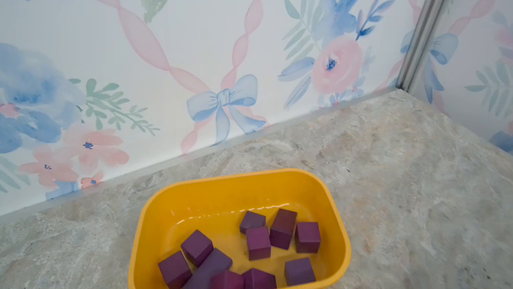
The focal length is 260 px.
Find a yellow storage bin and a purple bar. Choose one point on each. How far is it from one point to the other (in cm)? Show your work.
Yellow storage bin: pixel (208, 204), depth ≈ 37.5 cm
Purple bar: pixel (284, 223), depth ≈ 35.8 cm
Gap in the image plane ≈ 11.3 cm
Depth gap = 37.5 - 35.8 = 1.7 cm
Total distance = √(gap in the image plane² + depth gap²) = √(11.3² + 1.7²) = 11.4 cm
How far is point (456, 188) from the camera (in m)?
0.43
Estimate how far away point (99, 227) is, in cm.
37.9
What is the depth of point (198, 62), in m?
0.42
